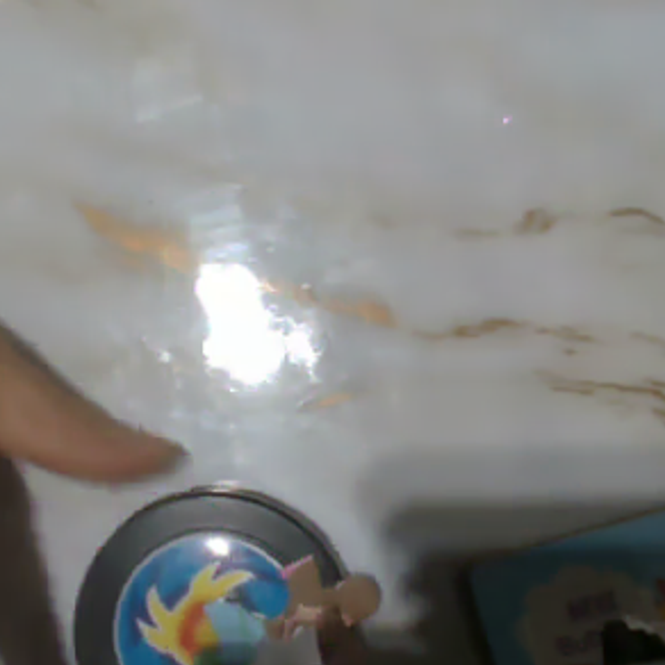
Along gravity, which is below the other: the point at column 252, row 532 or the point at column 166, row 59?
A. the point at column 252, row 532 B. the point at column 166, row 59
B
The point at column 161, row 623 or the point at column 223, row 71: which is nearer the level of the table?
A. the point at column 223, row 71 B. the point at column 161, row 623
A
